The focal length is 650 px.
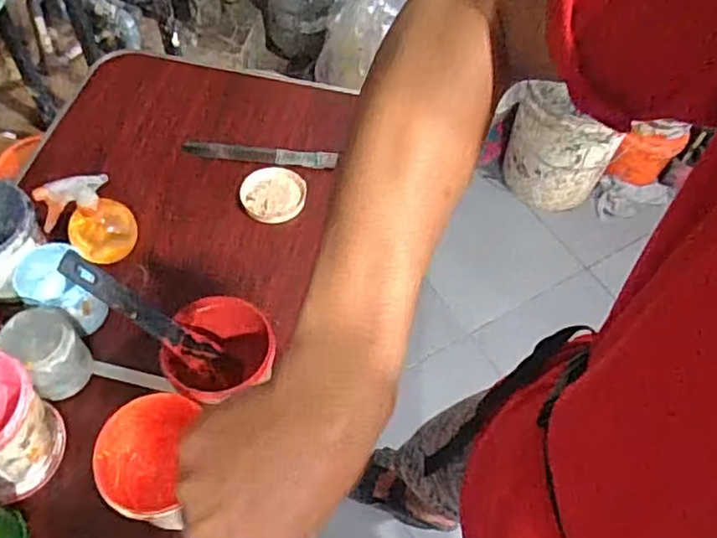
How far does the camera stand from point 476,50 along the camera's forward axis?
373 mm

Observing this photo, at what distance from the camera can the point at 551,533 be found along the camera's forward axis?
447 mm

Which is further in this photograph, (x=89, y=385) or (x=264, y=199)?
(x=264, y=199)

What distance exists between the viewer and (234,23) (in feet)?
6.946

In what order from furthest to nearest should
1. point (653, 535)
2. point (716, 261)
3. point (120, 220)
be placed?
point (120, 220), point (653, 535), point (716, 261)

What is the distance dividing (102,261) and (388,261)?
0.706 m

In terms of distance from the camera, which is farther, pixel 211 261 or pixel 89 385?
pixel 211 261

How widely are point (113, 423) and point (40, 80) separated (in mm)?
1509

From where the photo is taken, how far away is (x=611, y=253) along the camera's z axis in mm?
1764

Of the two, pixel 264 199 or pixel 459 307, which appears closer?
pixel 264 199

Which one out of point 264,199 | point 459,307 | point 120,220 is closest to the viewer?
point 120,220

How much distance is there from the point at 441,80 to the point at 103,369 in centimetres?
65.7

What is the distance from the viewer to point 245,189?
1.024 m

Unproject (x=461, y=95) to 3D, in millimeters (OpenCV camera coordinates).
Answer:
(59, -100, 373)

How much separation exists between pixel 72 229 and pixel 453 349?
1040 millimetres

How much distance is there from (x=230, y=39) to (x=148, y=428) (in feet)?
5.586

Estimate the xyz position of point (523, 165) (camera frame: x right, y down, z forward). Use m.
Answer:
(0.459, -0.289, 1.818)

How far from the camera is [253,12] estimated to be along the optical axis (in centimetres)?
206.2

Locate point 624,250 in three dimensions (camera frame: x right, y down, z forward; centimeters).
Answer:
(71.2, -5.1, 175.6)

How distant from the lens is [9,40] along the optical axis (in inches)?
66.20

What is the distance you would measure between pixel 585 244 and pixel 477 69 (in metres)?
1.524

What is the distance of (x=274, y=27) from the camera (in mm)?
2150

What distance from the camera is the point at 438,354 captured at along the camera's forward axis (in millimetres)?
1655
